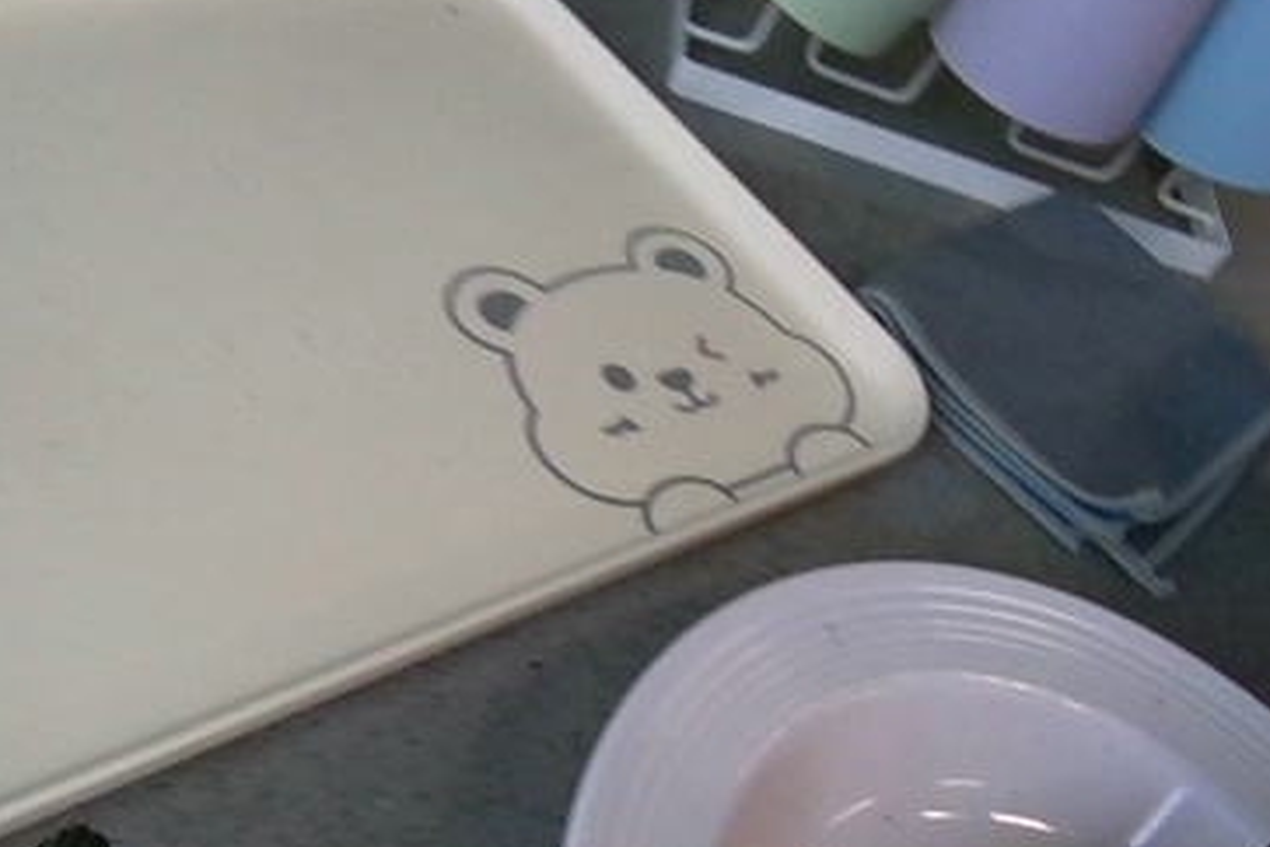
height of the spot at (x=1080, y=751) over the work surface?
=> 2.2 cm.
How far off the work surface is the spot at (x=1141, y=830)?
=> 1.7 cm.
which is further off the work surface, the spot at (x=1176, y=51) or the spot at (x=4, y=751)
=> The spot at (x=1176, y=51).
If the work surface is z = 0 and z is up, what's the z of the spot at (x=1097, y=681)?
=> 3.0 cm.
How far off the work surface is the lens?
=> 24.8 cm.
